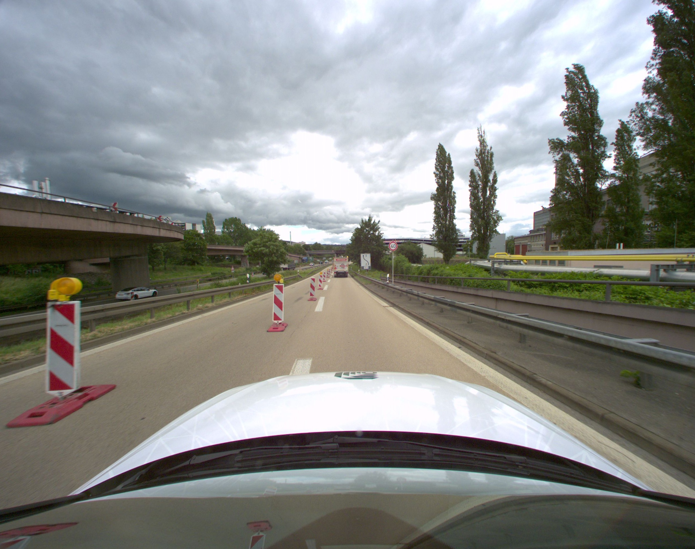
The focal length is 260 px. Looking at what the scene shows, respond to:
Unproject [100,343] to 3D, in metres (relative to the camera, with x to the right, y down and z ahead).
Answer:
(-5.77, 1.59, 5.95)

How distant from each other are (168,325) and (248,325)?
254 centimetres

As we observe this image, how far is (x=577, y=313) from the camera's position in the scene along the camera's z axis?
492 centimetres

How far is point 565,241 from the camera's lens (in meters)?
40.7

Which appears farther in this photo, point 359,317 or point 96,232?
point 96,232

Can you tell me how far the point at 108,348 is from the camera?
5.66 meters

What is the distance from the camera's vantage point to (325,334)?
653cm

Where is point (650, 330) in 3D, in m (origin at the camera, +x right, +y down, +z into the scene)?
(4.29, 0.82, 3.75)

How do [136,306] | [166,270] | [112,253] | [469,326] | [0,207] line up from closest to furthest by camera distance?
1. [469,326]
2. [0,207]
3. [112,253]
4. [136,306]
5. [166,270]

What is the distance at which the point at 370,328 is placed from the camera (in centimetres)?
724

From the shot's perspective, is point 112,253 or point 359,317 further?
point 112,253

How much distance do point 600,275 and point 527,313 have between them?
16.3m

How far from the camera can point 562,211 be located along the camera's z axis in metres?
40.0

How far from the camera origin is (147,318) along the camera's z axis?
16.9 m

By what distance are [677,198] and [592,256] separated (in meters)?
20.5

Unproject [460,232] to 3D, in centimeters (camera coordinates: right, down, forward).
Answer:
(2642, -978, 6362)

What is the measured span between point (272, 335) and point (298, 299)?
804 cm

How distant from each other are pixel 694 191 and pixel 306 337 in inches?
1601

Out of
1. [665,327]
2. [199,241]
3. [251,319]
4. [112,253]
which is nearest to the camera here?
[665,327]

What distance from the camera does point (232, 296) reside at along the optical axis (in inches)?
600

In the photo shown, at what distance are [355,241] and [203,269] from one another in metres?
47.9

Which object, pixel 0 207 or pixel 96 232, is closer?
pixel 0 207

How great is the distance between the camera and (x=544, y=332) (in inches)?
162
